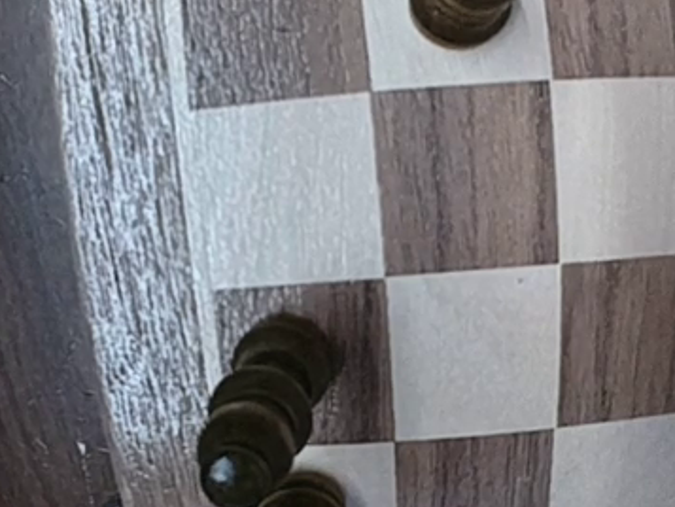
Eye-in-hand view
Prompt: Tell me how far into the scene point (460,403) sits, measured from the camera. (Unit: centimeters) Roughly is fine.
Response: 11 cm.

Prompt: Give me the range from the camera to point (282,464). (Unit: centimeters) Roughly is fine.
Response: 7 cm.

Prompt: Give me the depth of point (74,125). (Unit: centimeters) Roughly is fine.
Response: 10 cm.

Prompt: Depth check: which is nearer the camera, point (27,192) or point (142,34)?
Response: Point (142,34).

